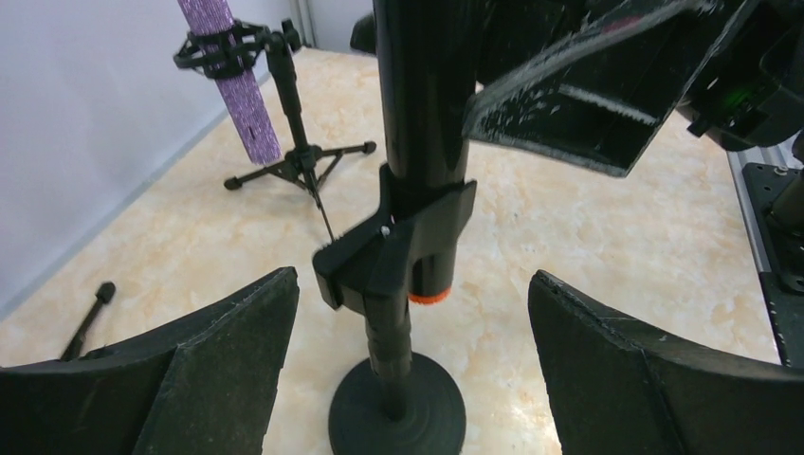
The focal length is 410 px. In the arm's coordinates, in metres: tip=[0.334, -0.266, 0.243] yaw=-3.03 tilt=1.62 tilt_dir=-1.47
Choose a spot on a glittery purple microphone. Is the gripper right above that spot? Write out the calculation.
Glittery purple microphone: at (249, 111)
Going straight down, the gripper lands at: (409, 286)
Offset right in the image ~ -0.176 m
Offset up in the image ~ 0.301 m
Image right, in the arm's axes = (cos(yaw), sin(yaw)) = (cos(-3.03), sin(-3.03)) = (-0.994, -0.111)
Image up, in the arm's axes = (-sin(yaw), cos(yaw)) = (0.111, -0.994)
Move = offset right * image right + offset up * image up = -0.176 * (-0.994, -0.111) + 0.301 * (0.111, -0.994) = (0.208, -0.280) m
New position = tip + move = (0.334, -0.266) + (0.208, -0.280) = (0.542, -0.546) m
Distance to move = sqrt(0.208**2 + (-0.280)**2) = 0.349 m
Lined up (within 0.02 m)? 0.349 >= 0.02, so no
